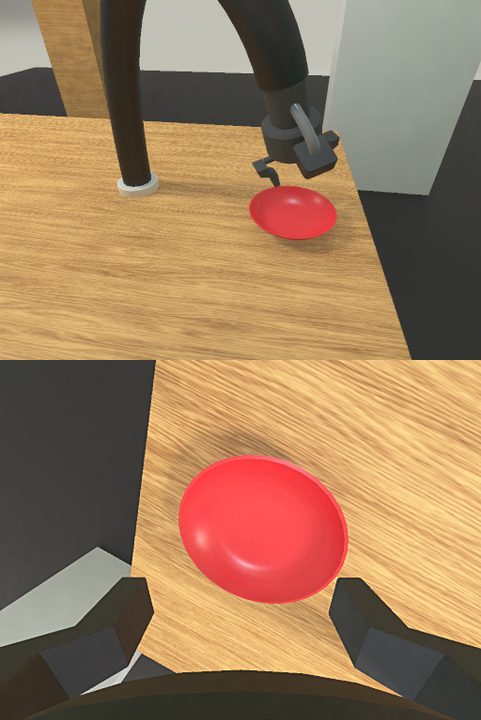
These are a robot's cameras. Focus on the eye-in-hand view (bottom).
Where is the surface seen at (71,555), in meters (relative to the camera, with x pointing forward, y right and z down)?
(1.657, -1.320, 0.121)

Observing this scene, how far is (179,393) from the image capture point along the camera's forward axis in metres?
0.185

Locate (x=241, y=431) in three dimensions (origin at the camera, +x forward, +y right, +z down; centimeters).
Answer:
(18.7, 0.0, -9.6)

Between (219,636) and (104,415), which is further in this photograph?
(104,415)

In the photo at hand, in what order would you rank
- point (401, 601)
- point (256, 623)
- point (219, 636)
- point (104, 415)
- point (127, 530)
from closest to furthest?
point (401, 601) → point (256, 623) → point (219, 636) → point (104, 415) → point (127, 530)

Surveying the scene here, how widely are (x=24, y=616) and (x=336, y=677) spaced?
1433mm

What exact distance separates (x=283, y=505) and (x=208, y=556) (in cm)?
10.8

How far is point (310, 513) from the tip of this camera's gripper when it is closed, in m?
0.140

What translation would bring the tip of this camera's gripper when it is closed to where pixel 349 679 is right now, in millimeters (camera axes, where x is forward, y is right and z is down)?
(248, 169, 196)

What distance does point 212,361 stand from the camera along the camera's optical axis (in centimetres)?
16.6

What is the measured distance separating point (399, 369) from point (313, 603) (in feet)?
0.763

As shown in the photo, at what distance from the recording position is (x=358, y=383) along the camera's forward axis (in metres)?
0.147

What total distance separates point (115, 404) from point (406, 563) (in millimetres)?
1143

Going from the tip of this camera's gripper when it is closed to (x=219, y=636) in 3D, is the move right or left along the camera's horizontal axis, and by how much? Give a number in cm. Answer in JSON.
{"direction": "left", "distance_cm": 3.8}

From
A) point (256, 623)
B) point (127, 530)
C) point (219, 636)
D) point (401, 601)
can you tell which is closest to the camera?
point (401, 601)

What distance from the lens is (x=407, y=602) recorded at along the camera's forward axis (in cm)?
22.7

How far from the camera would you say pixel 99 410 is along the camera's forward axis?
93.4 centimetres

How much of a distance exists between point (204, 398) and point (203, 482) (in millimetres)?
69

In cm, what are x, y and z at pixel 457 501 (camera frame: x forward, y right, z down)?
(16.6, 17.1, -3.0)

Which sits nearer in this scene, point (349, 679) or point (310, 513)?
point (310, 513)

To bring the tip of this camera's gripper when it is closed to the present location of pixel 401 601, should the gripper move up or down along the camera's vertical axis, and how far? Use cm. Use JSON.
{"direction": "down", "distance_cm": 4.4}

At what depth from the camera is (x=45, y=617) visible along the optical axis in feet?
3.562

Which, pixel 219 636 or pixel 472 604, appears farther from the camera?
pixel 219 636

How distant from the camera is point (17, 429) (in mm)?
1132

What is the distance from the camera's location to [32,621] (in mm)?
1051

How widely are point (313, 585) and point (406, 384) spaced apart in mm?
174

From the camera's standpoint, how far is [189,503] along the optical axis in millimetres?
213
